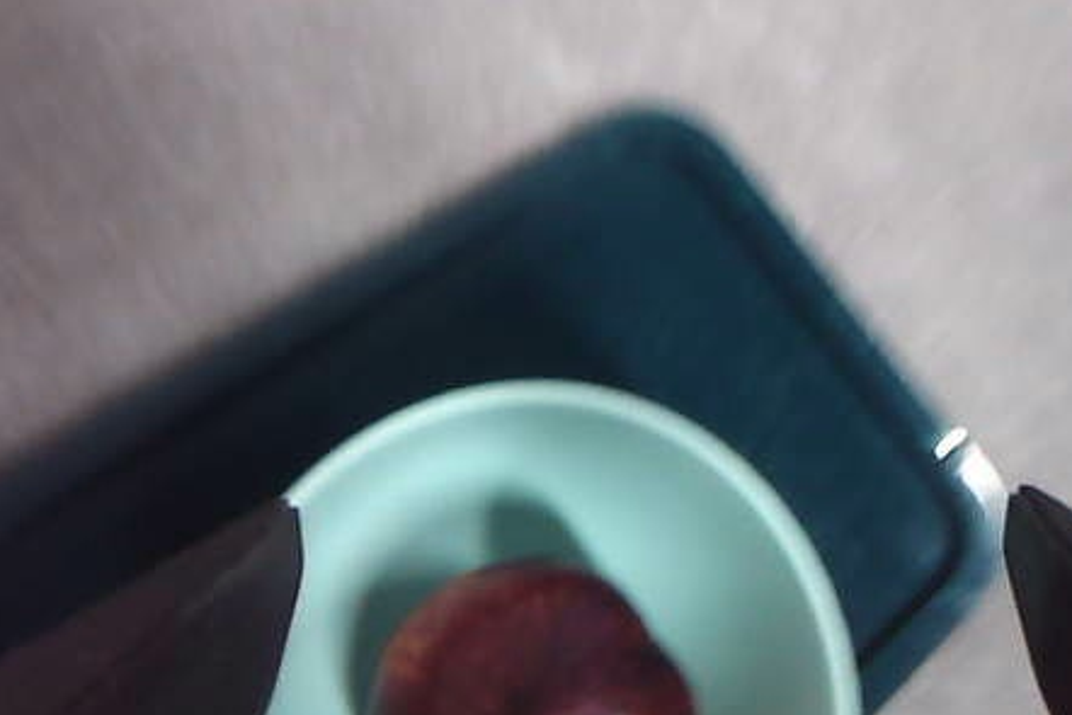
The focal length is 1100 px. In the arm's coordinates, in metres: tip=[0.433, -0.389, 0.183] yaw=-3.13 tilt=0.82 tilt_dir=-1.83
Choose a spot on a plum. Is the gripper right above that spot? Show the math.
Plum: at (532, 704)
Going straight down, the gripper lands at: (526, 620)
Offset right in the image ≈ 0.001 m
Offset up in the image ≈ -0.014 m
Image right, in the arm's axes = (cos(yaw), sin(yaw)) = (cos(-3.13), sin(-3.13)) = (-1.000, -0.012)
Image up, in the arm's axes = (-sin(yaw), cos(yaw)) = (0.012, -1.000)
Move = offset right × image right + offset up × image up = 0.001 × (-1.000, -0.012) + (-0.014) × (0.012, -1.000) = (-0.001, 0.014) m
New position = tip + move = (0.433, -0.389) + (-0.001, 0.014) = (0.432, -0.375) m
Length of the move = √((-0.001)² + 0.014²) = 0.014 m
Lined up (within 0.02 m)? 0.014 < 0.02, so yes
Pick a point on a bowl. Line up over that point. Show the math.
Bowl: at (787, 578)
Going straight down, the gripper lands at: (526, 620)
Offset right in the image ≈ 0.055 m
Offset up in the image ≈ 0.010 m
Image right, in the arm's axes = (cos(yaw), sin(yaw)) = (cos(-3.13), sin(-3.13)) = (-1.000, -0.012)
Image up, in the arm's axes = (-sin(yaw), cos(yaw)) = (0.012, -1.000)
Move = offset right × image right + offset up × image up = 0.055 × (-1.000, -0.012) + 0.010 × (0.012, -1.000) = (-0.055, -0.011) m
New position = tip + move = (0.433, -0.389) + (-0.055, -0.011) = (0.378, -0.400) m
Length of the move = √((-0.055)² + (-0.011)²) = 0.056 m
Lined up to begin with (within 0.02 m)? 0.056 ≥ 0.02, so no
